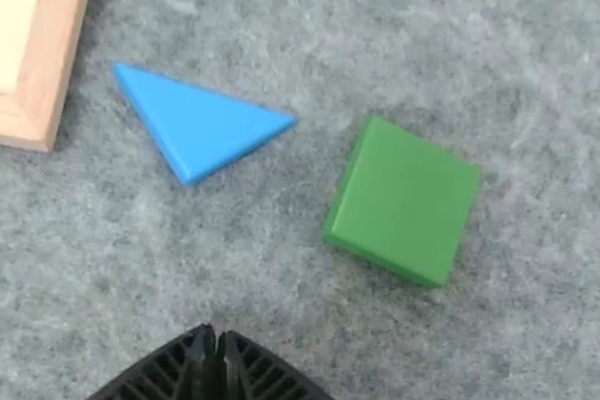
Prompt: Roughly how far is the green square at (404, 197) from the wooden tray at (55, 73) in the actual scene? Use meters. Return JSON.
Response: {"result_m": 0.093}

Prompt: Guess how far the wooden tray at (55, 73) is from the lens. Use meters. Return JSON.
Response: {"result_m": 0.129}

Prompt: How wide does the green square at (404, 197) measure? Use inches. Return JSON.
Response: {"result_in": 1.4}

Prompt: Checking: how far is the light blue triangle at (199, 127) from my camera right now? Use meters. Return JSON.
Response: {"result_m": 0.136}

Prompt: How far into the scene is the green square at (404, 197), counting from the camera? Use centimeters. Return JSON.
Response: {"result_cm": 14.3}

